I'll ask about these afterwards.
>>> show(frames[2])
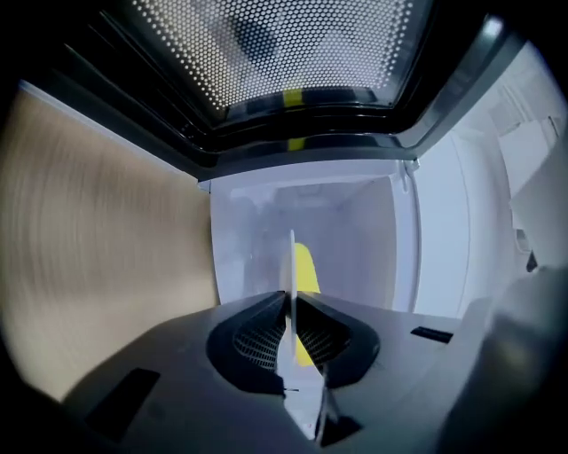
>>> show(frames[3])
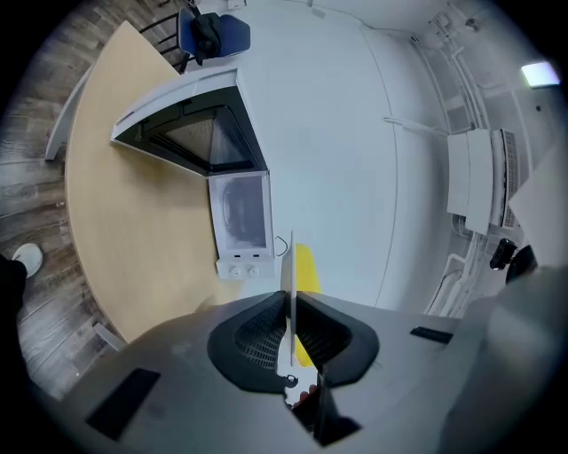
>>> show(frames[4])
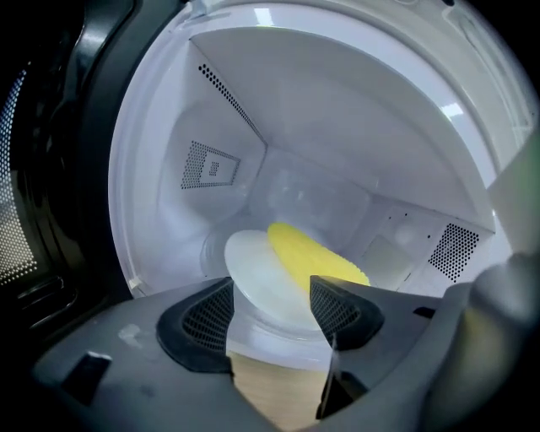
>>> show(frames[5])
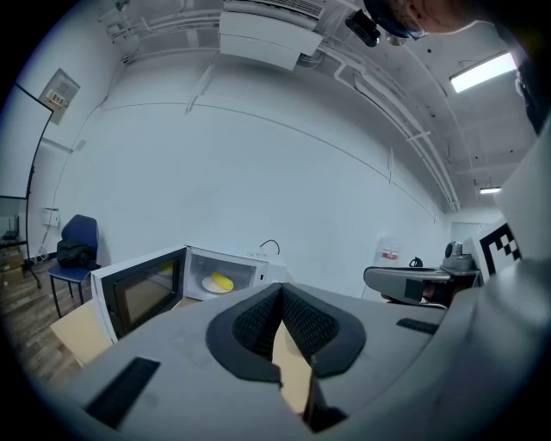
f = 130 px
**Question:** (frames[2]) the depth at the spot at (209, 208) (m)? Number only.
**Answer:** 0.152

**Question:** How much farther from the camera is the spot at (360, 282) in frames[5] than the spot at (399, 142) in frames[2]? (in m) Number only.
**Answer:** 1.273

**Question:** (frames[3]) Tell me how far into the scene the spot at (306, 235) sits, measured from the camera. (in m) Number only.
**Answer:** 1.062

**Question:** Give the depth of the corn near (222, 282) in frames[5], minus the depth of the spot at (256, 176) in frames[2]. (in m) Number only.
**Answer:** 0.404

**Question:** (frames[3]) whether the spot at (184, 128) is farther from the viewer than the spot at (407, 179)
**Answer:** No.

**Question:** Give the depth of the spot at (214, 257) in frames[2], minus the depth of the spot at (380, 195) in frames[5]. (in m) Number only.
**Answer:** -1.273

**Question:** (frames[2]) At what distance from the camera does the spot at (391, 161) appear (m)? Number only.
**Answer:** 0.100

